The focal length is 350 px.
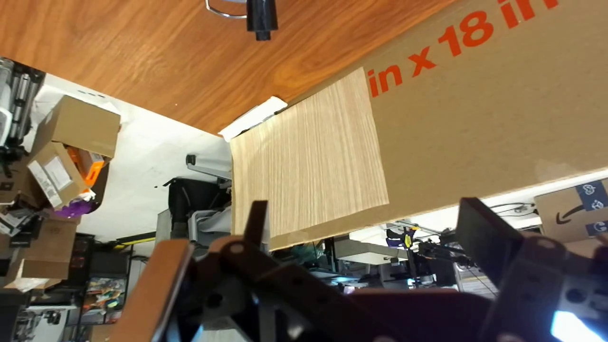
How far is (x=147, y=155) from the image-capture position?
197.3 cm

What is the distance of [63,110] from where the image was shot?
132.9cm

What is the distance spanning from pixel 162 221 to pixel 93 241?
4.093 ft

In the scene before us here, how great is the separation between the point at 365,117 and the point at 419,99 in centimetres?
5.7

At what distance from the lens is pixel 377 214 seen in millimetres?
310

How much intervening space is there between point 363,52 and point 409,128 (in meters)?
0.092

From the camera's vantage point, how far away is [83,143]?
134.2 centimetres

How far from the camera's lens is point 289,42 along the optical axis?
12.79 inches

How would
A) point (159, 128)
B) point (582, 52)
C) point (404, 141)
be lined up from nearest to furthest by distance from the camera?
point (582, 52)
point (404, 141)
point (159, 128)

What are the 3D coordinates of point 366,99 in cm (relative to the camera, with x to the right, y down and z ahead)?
(6.2, -7.1, 34.6)

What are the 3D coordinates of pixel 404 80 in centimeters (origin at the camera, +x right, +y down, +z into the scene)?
(9.2, -8.3, 31.9)

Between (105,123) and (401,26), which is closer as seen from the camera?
(401,26)

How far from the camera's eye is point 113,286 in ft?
11.832

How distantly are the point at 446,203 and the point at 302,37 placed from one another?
0.631 ft

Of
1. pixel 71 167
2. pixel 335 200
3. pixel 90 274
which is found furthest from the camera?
pixel 90 274

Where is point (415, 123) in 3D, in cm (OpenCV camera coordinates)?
(9.8, -4.1, 30.3)

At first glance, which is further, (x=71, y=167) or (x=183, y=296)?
(x=71, y=167)

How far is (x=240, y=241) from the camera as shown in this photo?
0.392 ft

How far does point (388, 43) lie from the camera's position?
33.2cm

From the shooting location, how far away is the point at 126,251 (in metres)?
3.825

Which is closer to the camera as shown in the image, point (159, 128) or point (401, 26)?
point (401, 26)

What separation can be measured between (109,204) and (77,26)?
278.3cm

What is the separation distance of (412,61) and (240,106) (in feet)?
0.660
